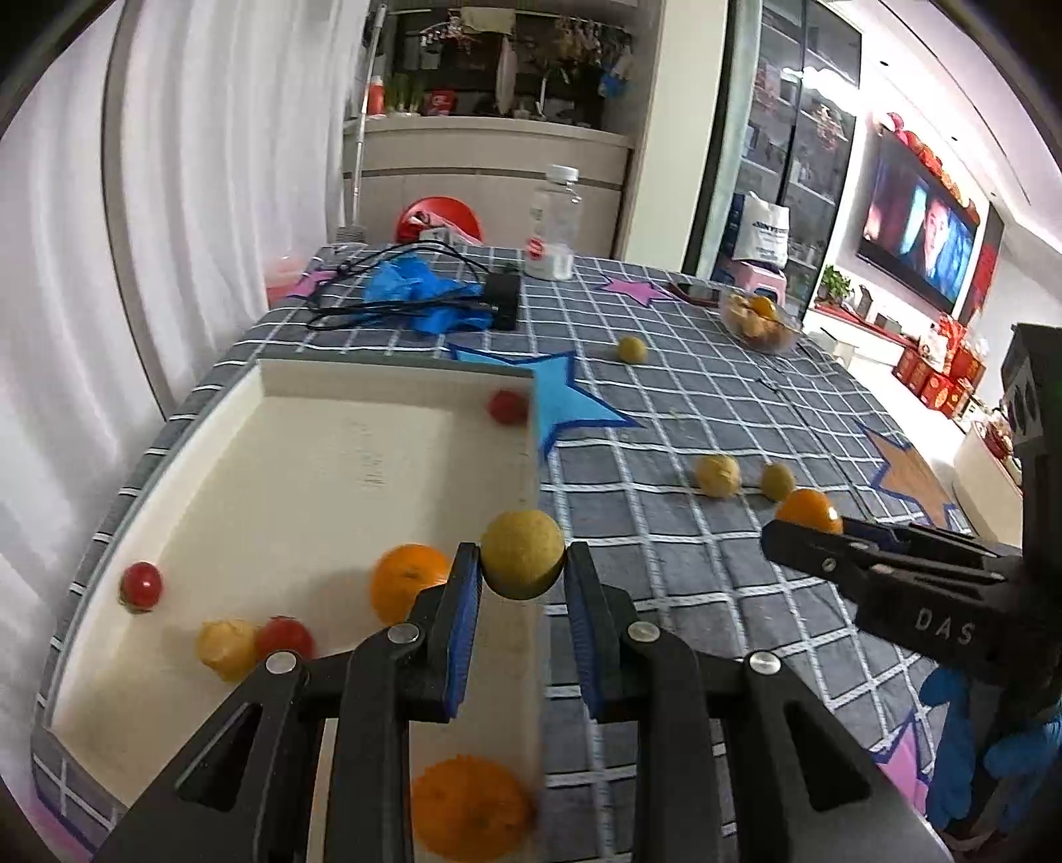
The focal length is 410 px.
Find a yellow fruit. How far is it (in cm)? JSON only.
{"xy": [522, 546], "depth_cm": 10.9}
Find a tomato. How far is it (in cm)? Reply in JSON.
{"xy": [282, 633], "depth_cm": 12.7}
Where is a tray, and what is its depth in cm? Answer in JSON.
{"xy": [315, 465], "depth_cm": 22.3}
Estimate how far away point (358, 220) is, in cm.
132.2
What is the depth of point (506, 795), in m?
0.09
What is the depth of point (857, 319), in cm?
197.9
